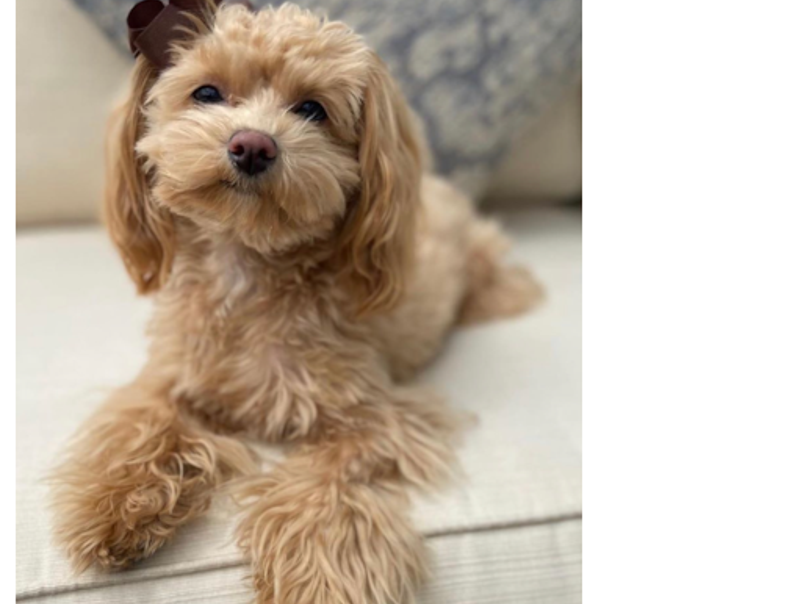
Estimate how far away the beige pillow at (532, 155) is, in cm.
88.4
